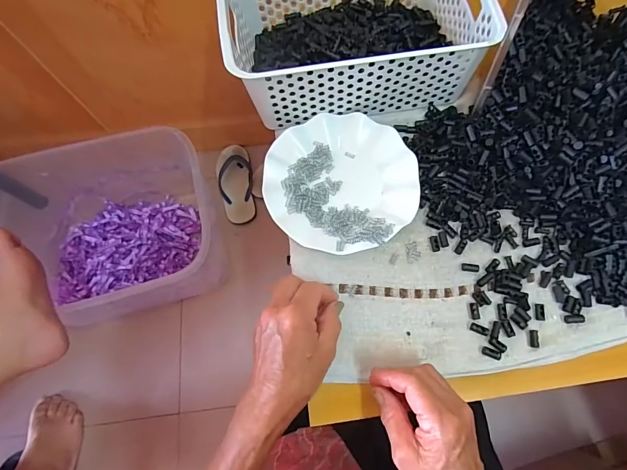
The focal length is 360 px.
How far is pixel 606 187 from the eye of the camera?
382mm

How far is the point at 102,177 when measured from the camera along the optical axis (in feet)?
3.17

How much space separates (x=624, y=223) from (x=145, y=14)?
790 mm

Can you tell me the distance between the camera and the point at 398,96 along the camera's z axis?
1.469 feet

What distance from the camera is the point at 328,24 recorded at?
1.544ft

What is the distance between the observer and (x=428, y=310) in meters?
0.39

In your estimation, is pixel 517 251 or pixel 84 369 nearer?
pixel 517 251

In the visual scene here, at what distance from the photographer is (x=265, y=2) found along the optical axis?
1.638ft

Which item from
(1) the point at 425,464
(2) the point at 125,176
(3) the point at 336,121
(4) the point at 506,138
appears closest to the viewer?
(1) the point at 425,464

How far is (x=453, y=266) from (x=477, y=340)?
0.279ft

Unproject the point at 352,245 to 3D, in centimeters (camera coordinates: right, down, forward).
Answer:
(4.5, 1.2, 40.1)

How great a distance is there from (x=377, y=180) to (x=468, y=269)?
0.15 meters

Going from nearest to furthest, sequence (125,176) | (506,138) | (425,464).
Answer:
(425,464), (506,138), (125,176)

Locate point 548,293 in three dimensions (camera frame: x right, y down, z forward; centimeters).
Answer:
(26.5, 6.6, 38.4)

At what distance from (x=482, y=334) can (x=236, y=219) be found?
0.72 m

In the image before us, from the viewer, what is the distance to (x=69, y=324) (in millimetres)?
849

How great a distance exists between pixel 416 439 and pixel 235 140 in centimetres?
95.3

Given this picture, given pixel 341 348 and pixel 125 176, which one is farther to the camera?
pixel 125 176

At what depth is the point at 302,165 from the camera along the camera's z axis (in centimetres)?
45.2

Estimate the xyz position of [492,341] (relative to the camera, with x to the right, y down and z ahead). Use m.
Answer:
(0.192, 0.114, 0.370)

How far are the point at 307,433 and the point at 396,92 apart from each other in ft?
1.51

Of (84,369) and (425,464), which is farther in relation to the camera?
(84,369)

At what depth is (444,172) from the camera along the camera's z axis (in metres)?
0.44
